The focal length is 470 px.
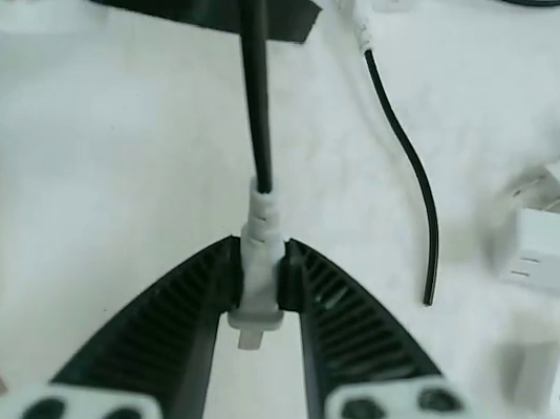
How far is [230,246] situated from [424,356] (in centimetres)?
5.9

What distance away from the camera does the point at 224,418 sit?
19.1 centimetres

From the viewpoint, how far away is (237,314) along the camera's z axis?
132mm

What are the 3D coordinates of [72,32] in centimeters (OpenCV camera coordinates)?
(-11.4, -9.7, 25.9)

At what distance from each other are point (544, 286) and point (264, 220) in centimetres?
14.8

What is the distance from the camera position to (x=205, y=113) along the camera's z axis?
241 mm

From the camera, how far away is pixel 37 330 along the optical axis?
0.20m

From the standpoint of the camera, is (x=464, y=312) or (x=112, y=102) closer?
(x=464, y=312)

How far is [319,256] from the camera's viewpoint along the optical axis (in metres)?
0.13

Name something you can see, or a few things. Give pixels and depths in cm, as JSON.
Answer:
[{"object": "white two-prong plug", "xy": [258, 279], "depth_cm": 13.0}]

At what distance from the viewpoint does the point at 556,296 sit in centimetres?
20.8

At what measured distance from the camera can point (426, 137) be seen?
23.6 centimetres

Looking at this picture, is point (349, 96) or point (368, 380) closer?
point (368, 380)

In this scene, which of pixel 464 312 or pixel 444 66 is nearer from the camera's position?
pixel 464 312

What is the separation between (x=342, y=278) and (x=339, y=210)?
0.11m

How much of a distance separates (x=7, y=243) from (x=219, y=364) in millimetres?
111

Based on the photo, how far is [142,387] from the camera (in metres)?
0.08

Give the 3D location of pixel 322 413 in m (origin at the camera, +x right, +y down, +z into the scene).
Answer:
(0.007, 0.034, 0.079)
